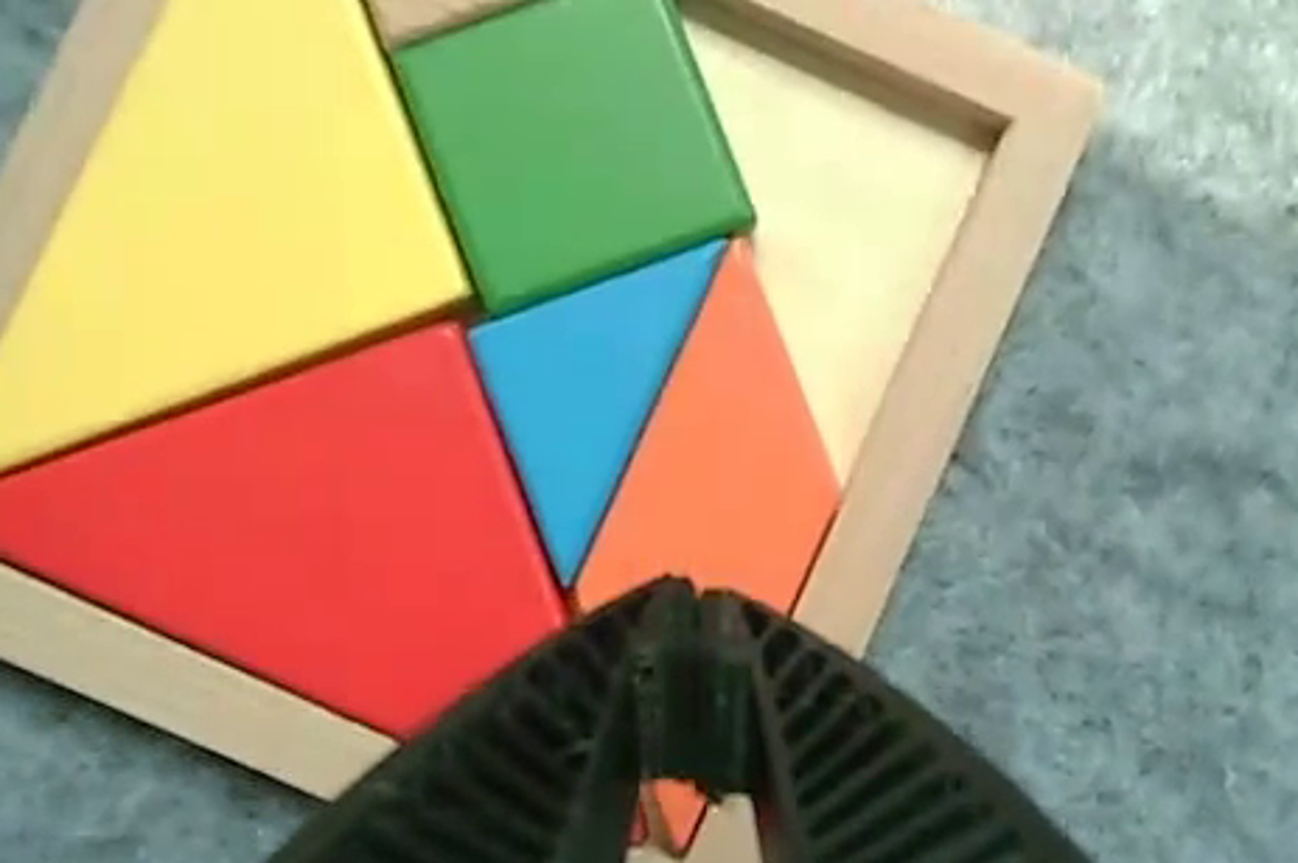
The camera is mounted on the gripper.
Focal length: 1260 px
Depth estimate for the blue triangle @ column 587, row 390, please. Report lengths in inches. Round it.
Maybe 6 inches.
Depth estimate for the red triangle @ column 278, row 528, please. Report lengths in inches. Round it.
Maybe 6 inches.
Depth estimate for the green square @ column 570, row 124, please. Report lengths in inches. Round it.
Maybe 6 inches.
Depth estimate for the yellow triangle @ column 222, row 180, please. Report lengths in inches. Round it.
Maybe 6 inches.
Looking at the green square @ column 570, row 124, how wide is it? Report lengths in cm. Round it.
It measures about 3 centimetres.
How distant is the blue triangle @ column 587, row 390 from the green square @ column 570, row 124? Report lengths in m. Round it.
approx 0.03 metres
